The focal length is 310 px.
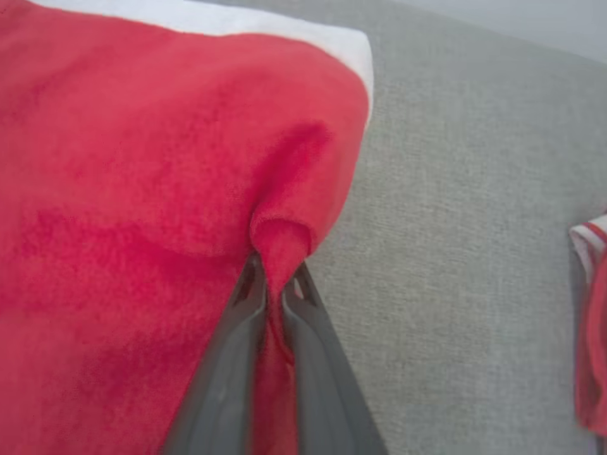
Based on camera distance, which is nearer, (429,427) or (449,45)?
(429,427)

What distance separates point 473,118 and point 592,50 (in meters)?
0.129

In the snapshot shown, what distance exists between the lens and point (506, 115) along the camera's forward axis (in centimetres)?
17.7

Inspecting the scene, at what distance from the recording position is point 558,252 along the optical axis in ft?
0.493

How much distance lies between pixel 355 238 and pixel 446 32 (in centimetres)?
15.2

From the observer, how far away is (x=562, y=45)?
212mm

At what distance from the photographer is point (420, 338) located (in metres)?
0.129

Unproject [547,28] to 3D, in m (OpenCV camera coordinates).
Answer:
(0.165, -0.135, 0.219)

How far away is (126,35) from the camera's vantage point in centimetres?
17.4

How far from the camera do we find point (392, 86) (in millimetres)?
174

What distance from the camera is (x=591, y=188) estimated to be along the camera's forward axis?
167 millimetres

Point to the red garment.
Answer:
(69, 209)

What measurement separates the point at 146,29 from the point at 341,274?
0.570 ft

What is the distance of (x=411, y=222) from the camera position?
0.146m

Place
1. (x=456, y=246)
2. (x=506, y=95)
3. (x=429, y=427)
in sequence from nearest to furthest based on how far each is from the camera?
(x=429, y=427)
(x=456, y=246)
(x=506, y=95)

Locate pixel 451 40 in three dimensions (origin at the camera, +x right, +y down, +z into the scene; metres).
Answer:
(0.089, -0.112, 0.197)

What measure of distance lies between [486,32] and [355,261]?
179 mm

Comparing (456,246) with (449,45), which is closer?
(456,246)
